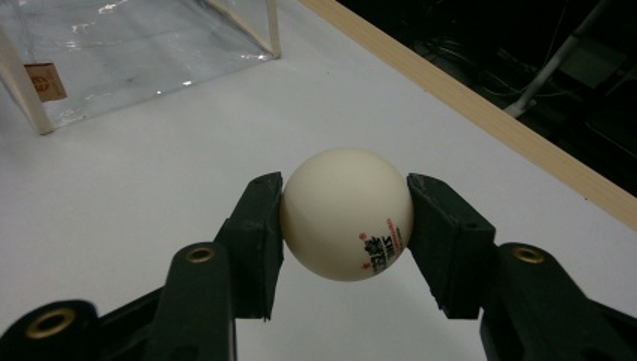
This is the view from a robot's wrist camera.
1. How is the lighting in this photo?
The lighting is rather dim, with the upper right corner especially dark.
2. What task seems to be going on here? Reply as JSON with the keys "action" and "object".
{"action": "gripping", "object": "white ball"}
3. The spot at pixel <353, 238> and the spot at pixel <188, 199>: how much farther off is the second one?
0.172m
4. In this picture, how far from the camera is the ping-pong ball located at <347, 214>?
0.080m
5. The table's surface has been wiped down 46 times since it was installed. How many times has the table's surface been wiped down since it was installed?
46 times
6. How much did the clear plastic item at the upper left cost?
The photo doesn't show its price, so I can't tell.
